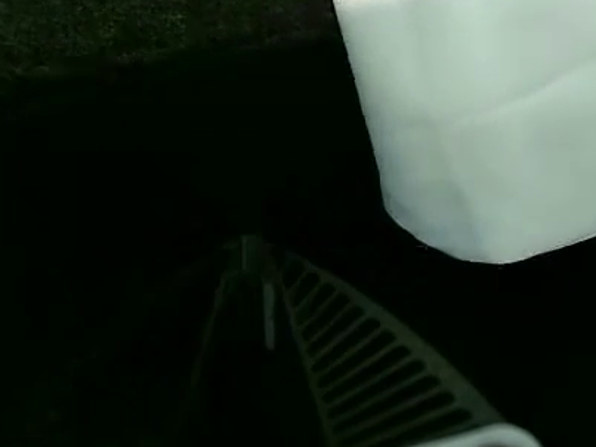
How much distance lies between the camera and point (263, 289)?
12.7 centimetres

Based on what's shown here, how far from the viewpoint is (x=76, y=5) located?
6.29 inches

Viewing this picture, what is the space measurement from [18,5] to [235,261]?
0.286ft

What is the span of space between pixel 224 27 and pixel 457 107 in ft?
0.196

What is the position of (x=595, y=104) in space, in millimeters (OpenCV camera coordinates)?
(69, -28, 153)

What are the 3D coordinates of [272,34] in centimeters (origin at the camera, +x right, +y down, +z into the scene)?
(-0.6, -4.6, 16.3)

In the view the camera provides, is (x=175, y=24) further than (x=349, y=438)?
Yes

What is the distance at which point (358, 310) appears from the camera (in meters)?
0.110

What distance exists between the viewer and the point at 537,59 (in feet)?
0.485

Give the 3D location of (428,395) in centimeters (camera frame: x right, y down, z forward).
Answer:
(1.7, 2.3, 9.1)

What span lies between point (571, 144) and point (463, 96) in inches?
1.15

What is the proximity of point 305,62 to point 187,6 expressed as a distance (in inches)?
1.24

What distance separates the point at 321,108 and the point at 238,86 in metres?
0.021

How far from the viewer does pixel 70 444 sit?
81mm

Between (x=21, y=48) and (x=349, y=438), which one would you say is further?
(x=21, y=48)

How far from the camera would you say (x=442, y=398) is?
0.295ft

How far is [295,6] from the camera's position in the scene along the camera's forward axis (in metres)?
0.160

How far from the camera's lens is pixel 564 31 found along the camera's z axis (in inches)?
5.78

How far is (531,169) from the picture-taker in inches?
6.12

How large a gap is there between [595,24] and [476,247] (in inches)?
2.27

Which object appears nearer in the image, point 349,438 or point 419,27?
point 349,438
